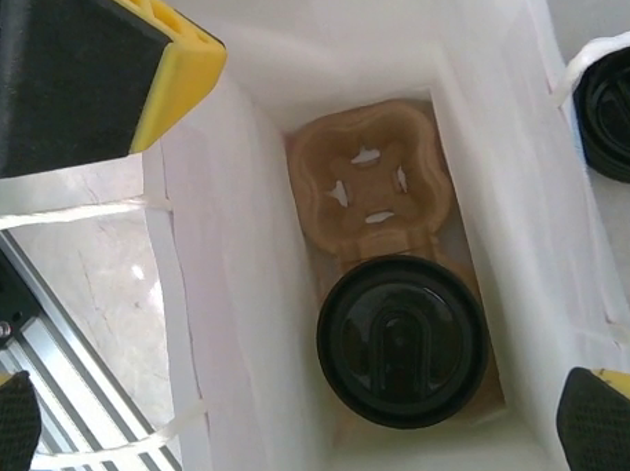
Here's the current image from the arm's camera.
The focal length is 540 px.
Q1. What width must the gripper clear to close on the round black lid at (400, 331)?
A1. 87 millimetres

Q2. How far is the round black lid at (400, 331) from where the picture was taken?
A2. 275 millimetres

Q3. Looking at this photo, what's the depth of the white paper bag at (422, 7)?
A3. 222 millimetres

